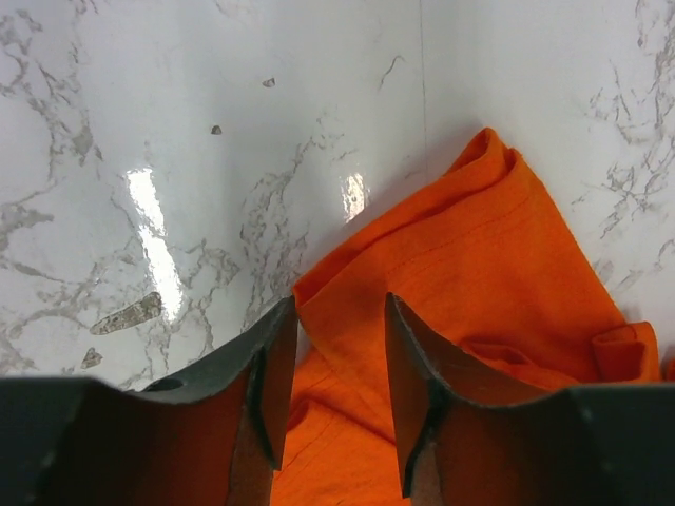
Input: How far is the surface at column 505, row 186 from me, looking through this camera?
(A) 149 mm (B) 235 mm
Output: (A)
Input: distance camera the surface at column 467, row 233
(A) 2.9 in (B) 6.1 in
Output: (B)
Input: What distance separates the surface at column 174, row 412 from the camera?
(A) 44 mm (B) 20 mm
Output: (A)
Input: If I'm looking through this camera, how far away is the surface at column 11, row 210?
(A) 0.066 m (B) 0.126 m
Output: (B)
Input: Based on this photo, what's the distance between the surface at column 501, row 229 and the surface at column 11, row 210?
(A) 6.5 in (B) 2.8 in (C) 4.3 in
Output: (A)
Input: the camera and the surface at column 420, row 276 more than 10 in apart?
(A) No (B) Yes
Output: (A)
